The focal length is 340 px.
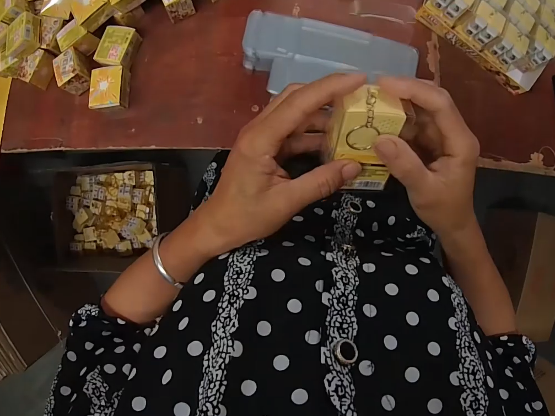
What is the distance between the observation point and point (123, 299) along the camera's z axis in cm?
32.6

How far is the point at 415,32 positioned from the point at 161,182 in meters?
0.61

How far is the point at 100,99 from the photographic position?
371 mm

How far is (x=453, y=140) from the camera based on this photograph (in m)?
0.22

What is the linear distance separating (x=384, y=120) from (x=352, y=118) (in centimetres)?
2.4

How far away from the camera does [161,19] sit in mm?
399

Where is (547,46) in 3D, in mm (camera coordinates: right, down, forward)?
(376, -229, 326)

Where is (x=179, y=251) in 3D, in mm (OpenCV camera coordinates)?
(-86, 38, 287)

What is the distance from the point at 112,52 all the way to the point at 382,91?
337mm

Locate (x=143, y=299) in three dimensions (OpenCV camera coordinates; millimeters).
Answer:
(-137, 93, 319)

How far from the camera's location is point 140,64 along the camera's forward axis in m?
0.40

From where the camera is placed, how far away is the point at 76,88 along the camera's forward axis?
38.4 centimetres

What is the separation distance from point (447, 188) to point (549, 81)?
42.7 cm

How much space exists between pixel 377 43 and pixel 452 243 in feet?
0.80

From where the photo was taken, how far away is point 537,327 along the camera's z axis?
80.7 cm

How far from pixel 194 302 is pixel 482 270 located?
26.8cm

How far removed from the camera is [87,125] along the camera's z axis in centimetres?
40.3

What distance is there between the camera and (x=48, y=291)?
2.332ft
